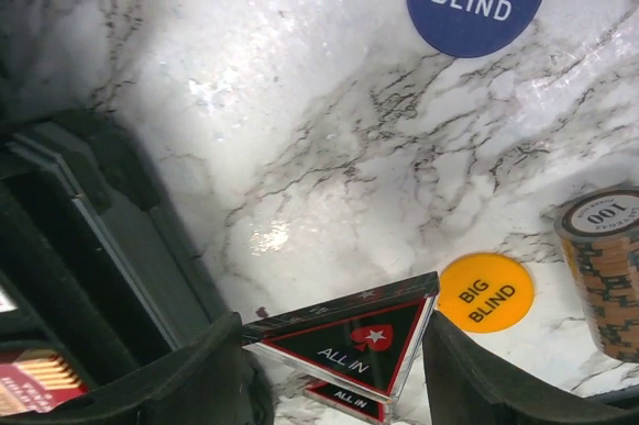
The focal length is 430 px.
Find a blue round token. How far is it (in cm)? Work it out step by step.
Location: (463, 28)
Edges: (417, 29), (525, 29)
Size in the image = 525 - 417 = 108 px
Real size ≈ 3.8 cm
Distance = focal length · real size / size in the image = 430 · 3.8 / 108 = 15.1 cm
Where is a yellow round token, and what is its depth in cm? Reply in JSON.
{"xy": [487, 290], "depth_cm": 21.7}
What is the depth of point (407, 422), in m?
0.290
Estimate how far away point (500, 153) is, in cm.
18.1
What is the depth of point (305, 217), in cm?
21.3
